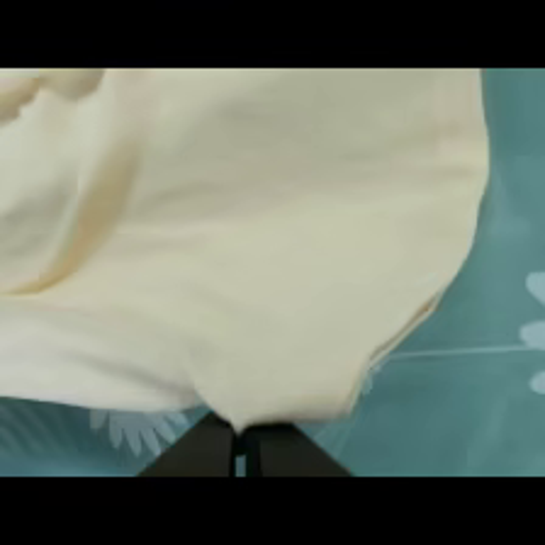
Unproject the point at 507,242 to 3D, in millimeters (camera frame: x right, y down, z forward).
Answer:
(109, -25, 224)

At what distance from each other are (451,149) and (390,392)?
114mm

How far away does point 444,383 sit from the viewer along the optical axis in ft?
0.834

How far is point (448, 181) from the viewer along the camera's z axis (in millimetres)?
225

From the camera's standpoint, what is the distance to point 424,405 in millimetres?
261

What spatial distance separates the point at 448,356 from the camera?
0.820ft

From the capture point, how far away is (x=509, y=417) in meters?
0.245

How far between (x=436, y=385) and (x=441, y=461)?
0.039 metres

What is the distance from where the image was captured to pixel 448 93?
21.9cm

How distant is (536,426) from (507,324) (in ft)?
0.154

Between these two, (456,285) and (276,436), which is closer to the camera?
(276,436)

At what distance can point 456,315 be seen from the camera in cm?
24.3

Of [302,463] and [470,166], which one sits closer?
[302,463]

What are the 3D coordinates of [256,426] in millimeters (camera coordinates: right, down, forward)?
(6, 37, 165)

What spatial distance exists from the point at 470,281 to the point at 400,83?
8.6 cm

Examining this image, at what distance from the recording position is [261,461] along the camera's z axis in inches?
5.97

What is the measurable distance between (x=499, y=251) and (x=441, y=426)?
3.42 inches

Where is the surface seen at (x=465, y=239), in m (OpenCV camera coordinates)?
(0.093, -0.026, 0.227)

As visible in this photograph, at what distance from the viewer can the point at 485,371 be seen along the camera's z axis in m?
0.244

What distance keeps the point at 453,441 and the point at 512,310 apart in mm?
69

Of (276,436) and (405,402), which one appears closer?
(276,436)
